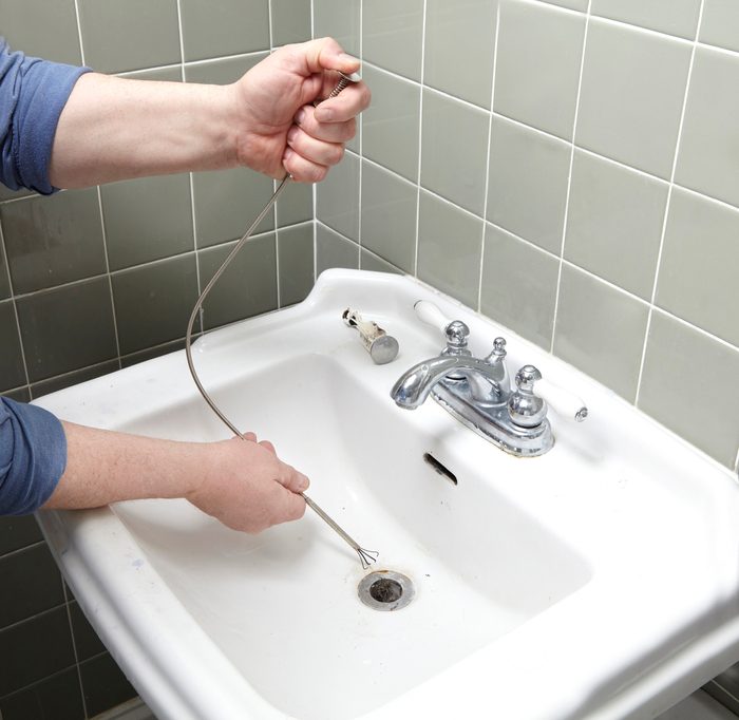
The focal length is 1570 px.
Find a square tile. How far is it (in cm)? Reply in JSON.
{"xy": [632, 95], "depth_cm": 152.6}
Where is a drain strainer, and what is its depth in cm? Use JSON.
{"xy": [385, 590], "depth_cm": 167.3}
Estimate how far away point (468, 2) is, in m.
1.672
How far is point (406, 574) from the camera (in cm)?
169.3
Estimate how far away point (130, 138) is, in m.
1.649
